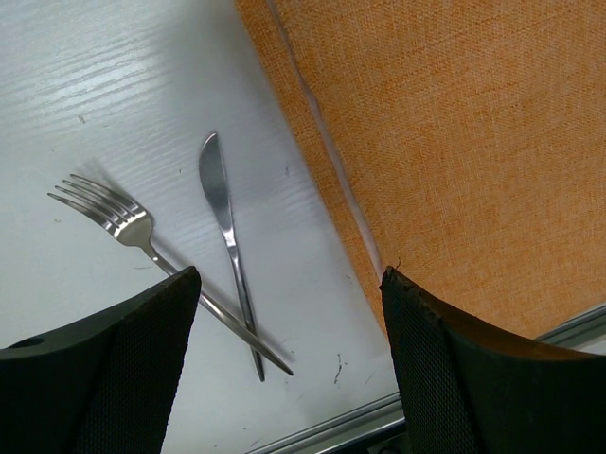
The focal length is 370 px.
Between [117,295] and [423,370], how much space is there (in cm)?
22.3

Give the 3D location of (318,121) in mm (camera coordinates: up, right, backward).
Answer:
(60, 9, -204)

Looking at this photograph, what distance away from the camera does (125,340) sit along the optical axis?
8.9 cm

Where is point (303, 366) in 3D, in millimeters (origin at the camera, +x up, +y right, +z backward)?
(-121, 0, -329)

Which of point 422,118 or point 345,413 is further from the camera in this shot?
point 345,413

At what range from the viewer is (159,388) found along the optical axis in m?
0.11

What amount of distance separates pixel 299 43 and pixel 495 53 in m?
0.12

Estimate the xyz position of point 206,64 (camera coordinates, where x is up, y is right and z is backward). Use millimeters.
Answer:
(87, -50, -194)

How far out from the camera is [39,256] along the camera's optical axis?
22.9 centimetres

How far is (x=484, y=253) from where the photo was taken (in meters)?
0.29

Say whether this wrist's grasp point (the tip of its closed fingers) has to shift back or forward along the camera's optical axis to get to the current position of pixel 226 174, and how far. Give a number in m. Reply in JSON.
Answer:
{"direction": "forward", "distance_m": 0.077}

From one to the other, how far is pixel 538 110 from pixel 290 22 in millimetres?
174

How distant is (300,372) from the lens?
333mm

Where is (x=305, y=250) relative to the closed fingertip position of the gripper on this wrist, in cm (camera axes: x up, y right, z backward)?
(0.3, 0.8, -11.7)

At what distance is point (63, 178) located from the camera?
208mm

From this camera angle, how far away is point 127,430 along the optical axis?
9.0 centimetres

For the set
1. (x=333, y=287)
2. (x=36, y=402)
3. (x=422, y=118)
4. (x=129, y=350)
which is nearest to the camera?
(x=36, y=402)

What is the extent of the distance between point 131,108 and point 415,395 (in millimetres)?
191

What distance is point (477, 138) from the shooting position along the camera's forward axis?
240mm

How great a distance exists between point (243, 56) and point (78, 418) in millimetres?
179

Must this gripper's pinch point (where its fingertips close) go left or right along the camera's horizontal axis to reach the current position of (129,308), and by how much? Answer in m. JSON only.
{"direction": "left", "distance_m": 0.041}

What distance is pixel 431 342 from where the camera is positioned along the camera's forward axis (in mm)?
91

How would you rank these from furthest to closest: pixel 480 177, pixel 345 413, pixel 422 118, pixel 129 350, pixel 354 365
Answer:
1. pixel 345 413
2. pixel 354 365
3. pixel 480 177
4. pixel 422 118
5. pixel 129 350

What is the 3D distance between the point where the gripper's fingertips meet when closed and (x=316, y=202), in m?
0.11

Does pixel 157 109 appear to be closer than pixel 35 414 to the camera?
No

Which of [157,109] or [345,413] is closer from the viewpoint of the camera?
[157,109]

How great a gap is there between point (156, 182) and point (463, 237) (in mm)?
219
